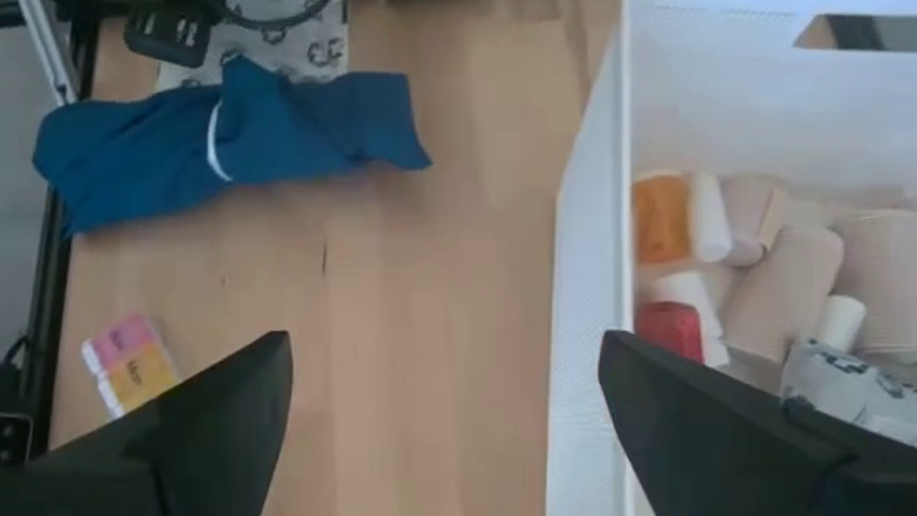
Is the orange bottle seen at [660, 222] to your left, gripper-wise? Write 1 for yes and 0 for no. 0
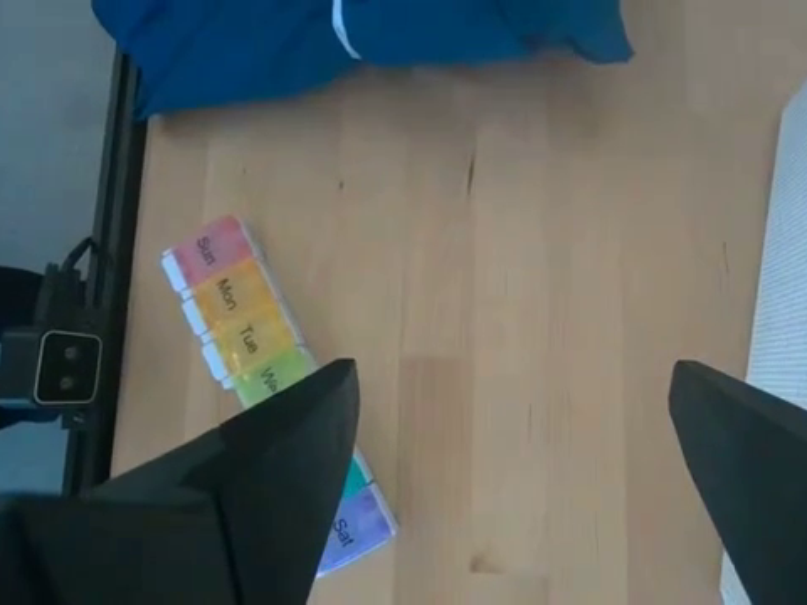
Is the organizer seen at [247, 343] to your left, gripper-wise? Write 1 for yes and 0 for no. 1
